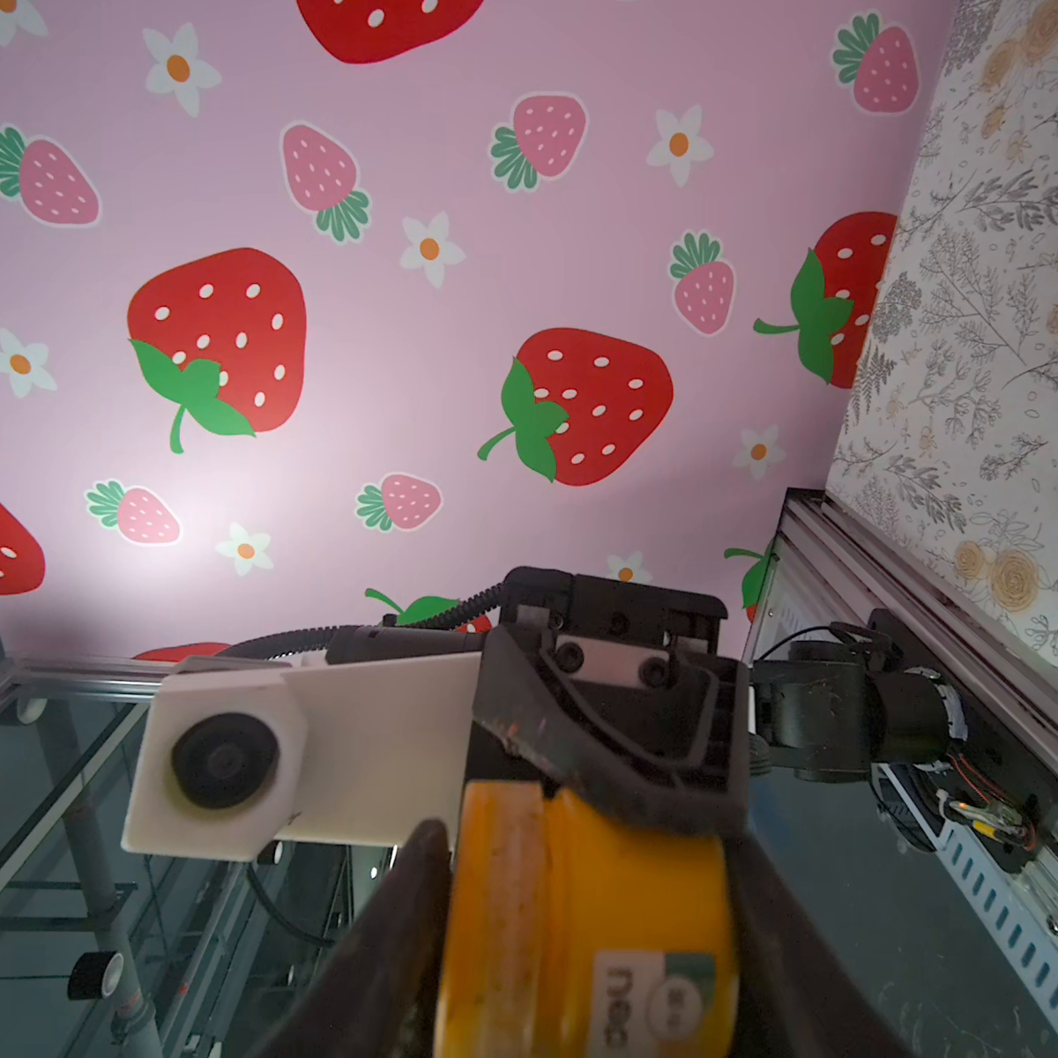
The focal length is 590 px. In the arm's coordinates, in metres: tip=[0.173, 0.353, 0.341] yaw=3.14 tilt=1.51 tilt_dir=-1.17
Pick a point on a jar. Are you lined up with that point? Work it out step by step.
Jar: pixel (622, 916)
Going straight down, the gripper lands: right of the image
Offset right in the image ≈ 0.023 m (as if seen from straight overhead; perspective puts the point's pixel left of the landing spot)
Offset up in the image ≈ -0.011 m
Image right, in the arm's axes = (cos(yaw), sin(yaw)) = (cos(3.14), sin(3.14)) = (-1.000, 0.002)
Image up, in the arm's axes = (-sin(yaw), cos(yaw)) = (-0.002, -1.000)
Move = offset right × image right + offset up × image up = 0.023 × (-1.000, 0.002) + (-0.011) × (-0.002, -1.000) = (-0.023, 0.011) m
Goal = tip + move = (0.173, 0.353) + (-0.023, 0.011) = (0.150, 0.364) m
Length of the move = √((-0.023)² + 0.011²) = 0.025 m
Lined up (within 0.02 m)? 0.025 ≥ 0.02, so no
